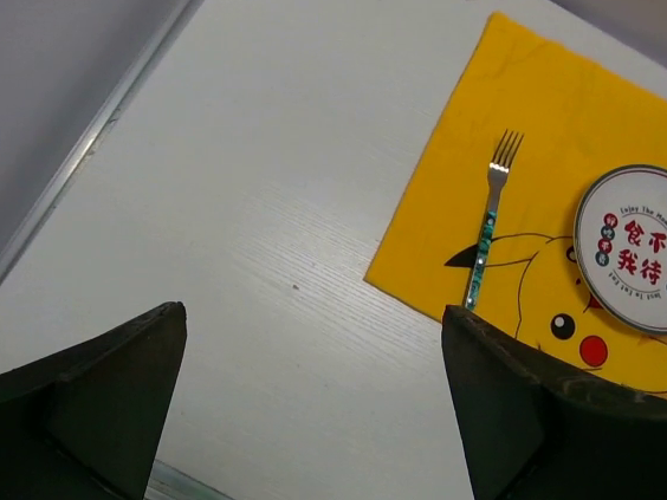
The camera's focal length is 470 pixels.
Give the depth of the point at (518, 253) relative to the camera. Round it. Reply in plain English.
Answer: Measured from the camera, the point at (518, 253) is 53 centimetres away.
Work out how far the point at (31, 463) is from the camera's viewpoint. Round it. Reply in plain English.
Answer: Relative to the camera, the point at (31, 463) sits at a depth of 7 centimetres.
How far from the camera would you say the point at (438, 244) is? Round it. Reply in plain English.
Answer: The image puts the point at (438, 244) at a depth of 51 centimetres.
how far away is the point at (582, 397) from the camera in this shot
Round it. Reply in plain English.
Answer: Looking through the camera, the point at (582, 397) is about 7 centimetres away.
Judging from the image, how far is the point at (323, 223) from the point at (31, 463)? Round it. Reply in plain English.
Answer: As the crow flies, the point at (323, 223) to the point at (31, 463) is 44 centimetres.
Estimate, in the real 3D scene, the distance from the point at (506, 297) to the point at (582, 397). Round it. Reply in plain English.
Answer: The actual distance between the point at (506, 297) and the point at (582, 397) is close to 47 centimetres.
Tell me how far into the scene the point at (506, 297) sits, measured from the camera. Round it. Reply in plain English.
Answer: The point at (506, 297) lies at roughly 51 centimetres from the camera.
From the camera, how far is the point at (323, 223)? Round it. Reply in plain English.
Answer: The distance between the lens and the point at (323, 223) is 50 centimetres.
